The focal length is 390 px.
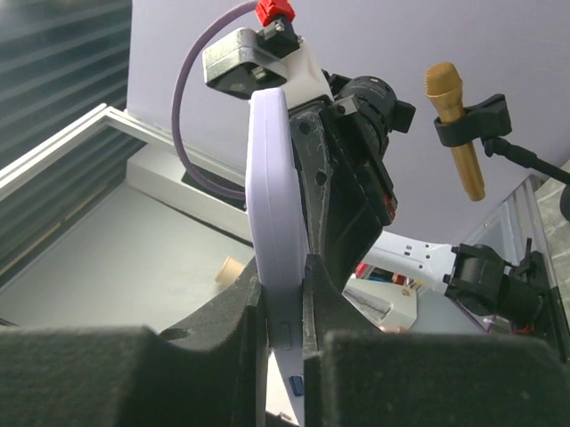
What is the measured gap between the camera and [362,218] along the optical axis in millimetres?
263

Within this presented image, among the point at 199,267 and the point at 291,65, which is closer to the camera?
the point at 291,65

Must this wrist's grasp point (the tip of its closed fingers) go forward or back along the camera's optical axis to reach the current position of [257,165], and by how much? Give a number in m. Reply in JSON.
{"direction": "back", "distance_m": 0.053}

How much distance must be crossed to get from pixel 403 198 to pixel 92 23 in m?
2.492

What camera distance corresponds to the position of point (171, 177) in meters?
3.600

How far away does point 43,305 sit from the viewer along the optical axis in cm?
288.3

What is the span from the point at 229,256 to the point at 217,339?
354.2cm

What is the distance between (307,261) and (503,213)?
0.773 meters

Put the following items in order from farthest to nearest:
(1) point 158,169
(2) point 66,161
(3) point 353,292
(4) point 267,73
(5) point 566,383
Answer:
(1) point 158,169, (2) point 66,161, (3) point 353,292, (4) point 267,73, (5) point 566,383

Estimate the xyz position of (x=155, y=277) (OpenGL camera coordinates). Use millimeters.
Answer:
(-1063, -531, -3236)

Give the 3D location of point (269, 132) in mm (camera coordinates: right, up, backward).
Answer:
(-4, 22, -103)

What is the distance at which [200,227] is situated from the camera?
3695 mm

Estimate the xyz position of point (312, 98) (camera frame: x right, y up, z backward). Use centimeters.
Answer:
(1.8, 7.6, -25.4)

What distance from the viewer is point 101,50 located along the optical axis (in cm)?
265.2

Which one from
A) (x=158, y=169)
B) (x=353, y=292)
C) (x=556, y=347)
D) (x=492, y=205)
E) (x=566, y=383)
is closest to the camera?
(x=566, y=383)

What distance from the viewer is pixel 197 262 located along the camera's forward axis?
3427 millimetres

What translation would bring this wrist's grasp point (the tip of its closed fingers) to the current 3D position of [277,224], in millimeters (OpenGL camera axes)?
(-4, 15, 56)

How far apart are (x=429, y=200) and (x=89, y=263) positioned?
3.027 meters

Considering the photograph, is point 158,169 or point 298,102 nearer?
point 298,102

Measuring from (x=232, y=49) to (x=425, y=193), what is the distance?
69.5 centimetres

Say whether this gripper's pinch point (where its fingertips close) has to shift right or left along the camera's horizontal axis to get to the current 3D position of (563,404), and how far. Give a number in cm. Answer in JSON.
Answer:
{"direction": "right", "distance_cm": 2.0}

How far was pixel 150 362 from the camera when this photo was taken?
38 millimetres

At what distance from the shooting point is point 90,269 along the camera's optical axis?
3143 millimetres

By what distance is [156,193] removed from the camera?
12.285 feet

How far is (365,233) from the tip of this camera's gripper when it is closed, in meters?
0.128

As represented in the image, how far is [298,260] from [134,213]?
3767 mm

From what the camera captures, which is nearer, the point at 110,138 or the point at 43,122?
the point at 43,122
